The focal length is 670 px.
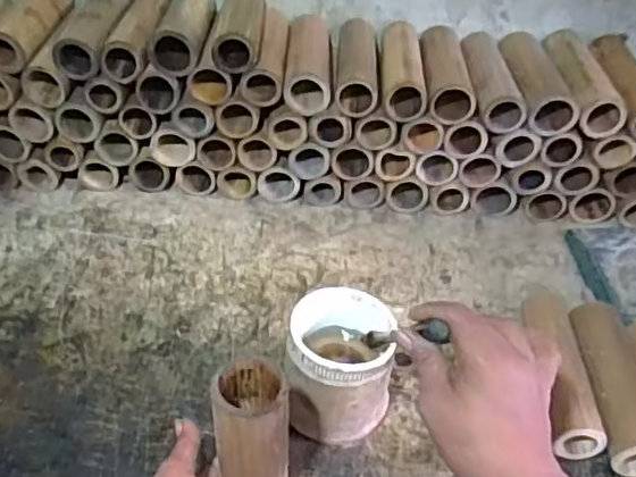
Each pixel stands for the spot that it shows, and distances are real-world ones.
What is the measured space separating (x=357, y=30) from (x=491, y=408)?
0.612m

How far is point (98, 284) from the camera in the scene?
2.571 feet

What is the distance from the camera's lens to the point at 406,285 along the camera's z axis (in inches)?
31.99

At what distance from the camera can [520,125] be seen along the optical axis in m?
0.825

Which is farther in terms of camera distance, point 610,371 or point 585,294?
point 585,294

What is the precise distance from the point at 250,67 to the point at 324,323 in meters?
0.333

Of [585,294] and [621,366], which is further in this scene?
[585,294]

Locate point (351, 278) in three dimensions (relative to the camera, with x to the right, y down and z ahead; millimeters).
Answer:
(40, 49, 814)

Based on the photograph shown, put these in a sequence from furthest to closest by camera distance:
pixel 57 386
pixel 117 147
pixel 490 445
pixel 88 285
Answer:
pixel 117 147
pixel 88 285
pixel 57 386
pixel 490 445

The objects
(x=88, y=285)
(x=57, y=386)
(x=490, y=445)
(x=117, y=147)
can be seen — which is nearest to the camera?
(x=490, y=445)

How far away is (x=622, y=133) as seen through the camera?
2.728 ft

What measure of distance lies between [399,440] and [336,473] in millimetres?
71

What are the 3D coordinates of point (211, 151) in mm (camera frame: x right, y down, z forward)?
(-142, -116, 885)

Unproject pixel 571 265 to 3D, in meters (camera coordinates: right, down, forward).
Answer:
(0.320, 0.034, 0.862)

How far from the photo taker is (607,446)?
63.5cm

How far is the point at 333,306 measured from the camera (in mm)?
631

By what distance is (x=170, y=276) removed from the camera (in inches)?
31.47

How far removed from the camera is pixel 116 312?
753mm

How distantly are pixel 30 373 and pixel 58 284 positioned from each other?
0.419 ft

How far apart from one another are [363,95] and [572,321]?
0.351 meters

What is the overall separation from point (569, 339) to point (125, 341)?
0.471m

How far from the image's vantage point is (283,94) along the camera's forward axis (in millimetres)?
810

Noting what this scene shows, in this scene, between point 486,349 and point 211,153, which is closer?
point 486,349
